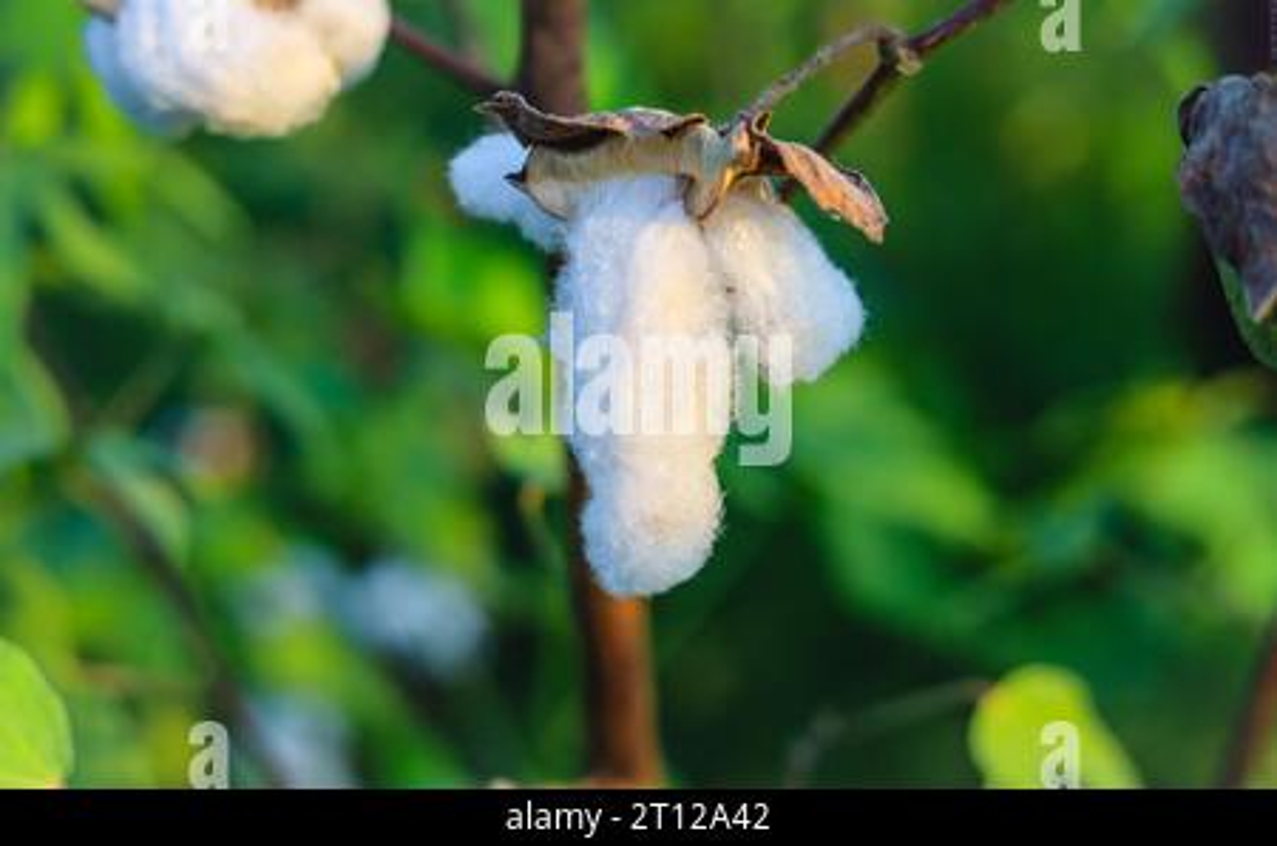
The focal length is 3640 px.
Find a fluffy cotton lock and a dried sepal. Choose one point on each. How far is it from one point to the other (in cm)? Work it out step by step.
Fluffy cotton lock: pixel (665, 299), depth ~ 44.6 cm
Dried sepal: pixel (673, 157), depth ~ 45.7 cm
Difference across the image ~ 1.8 cm
Depth difference = 45.7 - 44.6 = 1.1 cm
Total distance = sqrt(difference across the image**2 + depth difference**2) = sqrt(1.8**2 + 1.1**2) = 2.1 cm
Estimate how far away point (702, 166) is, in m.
0.453
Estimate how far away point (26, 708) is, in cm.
49.5
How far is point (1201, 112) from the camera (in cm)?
45.6
